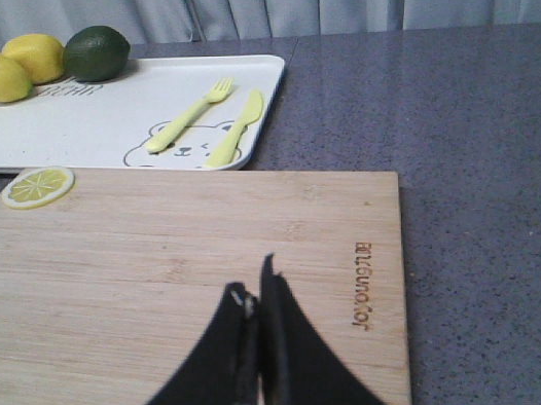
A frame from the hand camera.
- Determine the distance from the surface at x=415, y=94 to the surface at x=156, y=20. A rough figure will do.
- 42 cm.
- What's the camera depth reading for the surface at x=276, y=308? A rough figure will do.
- 10 cm.
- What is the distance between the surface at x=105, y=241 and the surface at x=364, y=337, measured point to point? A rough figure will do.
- 19 cm.
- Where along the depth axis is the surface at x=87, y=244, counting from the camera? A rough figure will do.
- 36 cm.
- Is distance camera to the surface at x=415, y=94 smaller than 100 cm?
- Yes.
